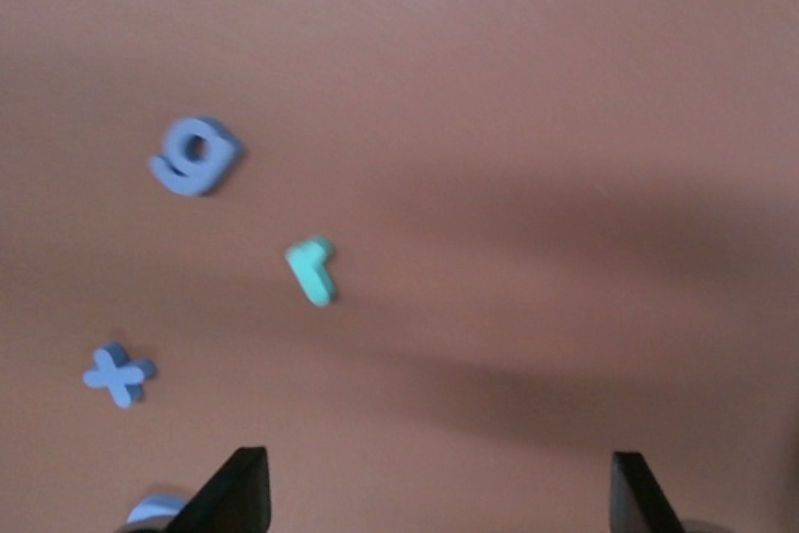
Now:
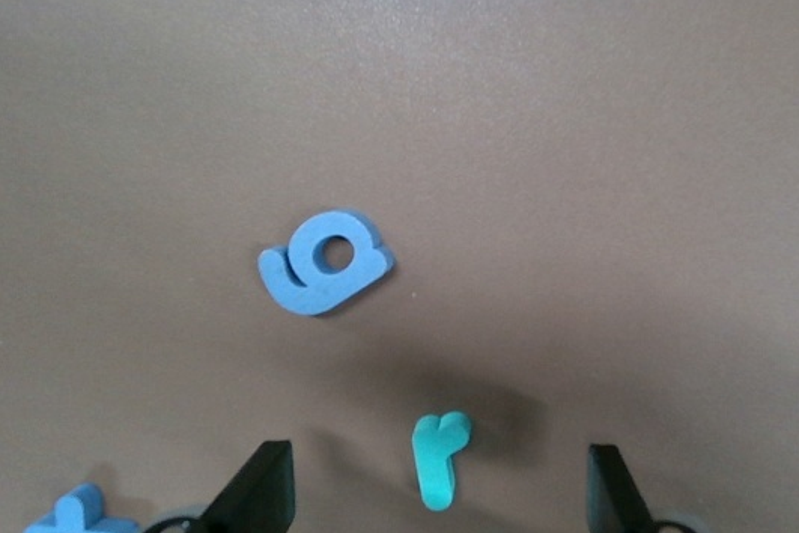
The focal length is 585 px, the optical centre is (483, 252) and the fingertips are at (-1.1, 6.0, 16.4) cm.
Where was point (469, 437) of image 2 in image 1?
[327, 251]
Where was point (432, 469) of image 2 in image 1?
[309, 278]
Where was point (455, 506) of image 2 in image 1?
[339, 301]
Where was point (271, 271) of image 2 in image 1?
[159, 170]
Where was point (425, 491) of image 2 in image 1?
[309, 294]
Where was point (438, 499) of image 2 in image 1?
[320, 297]
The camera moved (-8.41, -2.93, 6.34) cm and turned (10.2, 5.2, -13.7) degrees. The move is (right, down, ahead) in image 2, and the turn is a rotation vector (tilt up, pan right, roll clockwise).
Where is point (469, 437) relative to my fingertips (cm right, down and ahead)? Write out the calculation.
In image 1: (327, 251)
Lens distortion: small
With the camera's turn undone = (327, 251) rotated by (-10.2, -5.2, 13.7) degrees = (259, 312)
Disparity in x = 259 - 469 = -210 px
Pixels from centre = 259 - 483 = -224 px
Depth = (focal length · move right - pixels from centre · move ahead) / disparity = (585 · (-8.41) - (-224) · 6.34) / (-210) = (-4919.85 - (-1420.16)) / (-210) = -3499.69 / (-210) = 16.7 cm
Right of the camera = (x - centre x) · depth / focal length = (469 - 483) · 16.7 / 585 = -0.4 cm
Down from the camera = (y - centre y) · depth / focal length = (437 - 252) · 16.7 / 585 = 5.3 cm
Offset = (right, down, depth) - fingertips = (-0.4, 5.3, 16.7) - (-1.1, 6.0, 16.4) = (0.7, -0.7, 0.3) cm
Is that point where the fingertips would close? yes
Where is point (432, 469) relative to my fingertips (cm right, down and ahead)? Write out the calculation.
In image 1: (309, 278)
Lens distortion: small
With the camera's turn undone = (309, 278) rotated by (-10.2, -5.2, 13.7) degrees = (232, 335)
Disparity in x = 232 - 432 = -200 px
Pixels from centre = 232 - 483 = -251 px
Depth = (focal length · move right - pixels from centre · move ahead) / disparity = (585 · (-8.41) - (-251) · 6.34) / (-200) = (-4919.85 - (-1591.34)) / (-200) = -3328.51 / (-200) = 16.6 cm
Right of the camera = (x - centre x) · depth / focal length = (432 - 483) · 16.6 / 585 = -1.4 cm
Down from the camera = (y - centre y) · depth / focal length = (469 - 252) · 16.6 / 585 = 6.2 cm
Offset = (right, down, depth) - fingertips = (-1.4, 6.2, 16.6) - (-1.1, 6.0, 16.4) = (-0.3, 0.2, 0.2) cm
Is that point where the fingertips would close? yes
